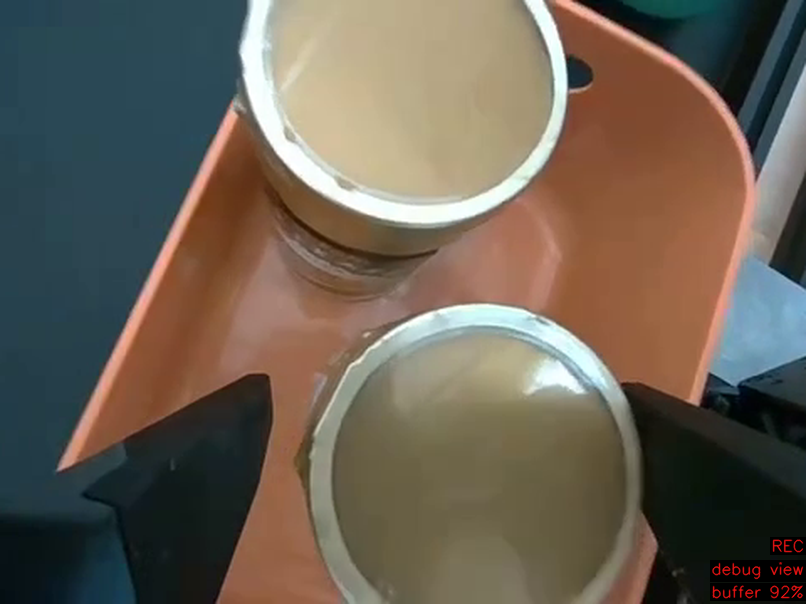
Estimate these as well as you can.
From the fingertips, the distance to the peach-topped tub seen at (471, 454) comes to 2.0 centimetres.
